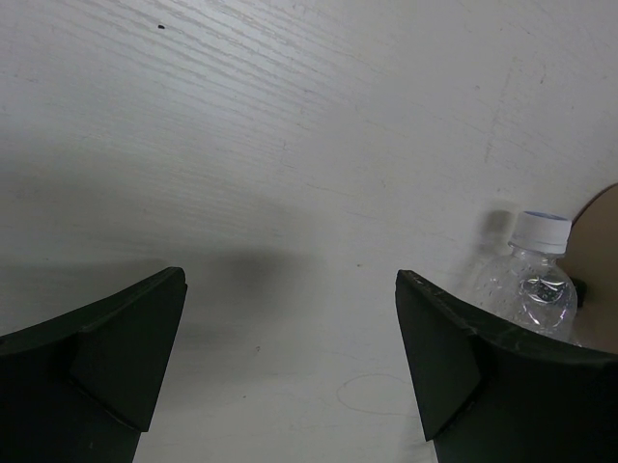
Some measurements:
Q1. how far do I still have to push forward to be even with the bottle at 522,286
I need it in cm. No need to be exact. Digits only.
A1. 4

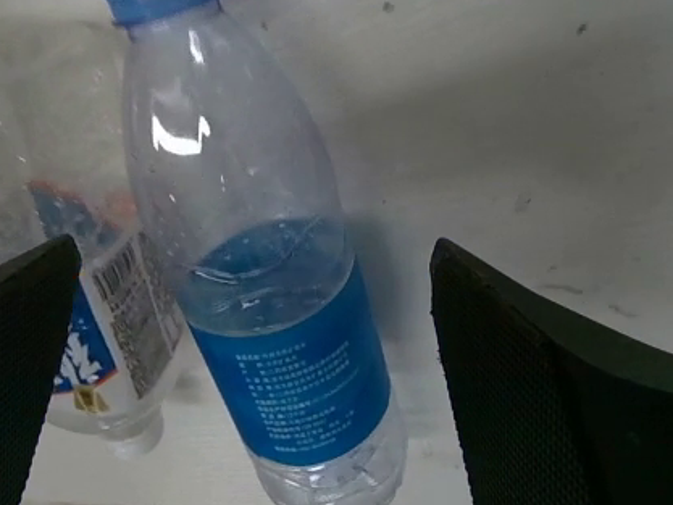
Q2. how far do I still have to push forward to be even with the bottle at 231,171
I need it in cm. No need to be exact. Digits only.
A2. 4

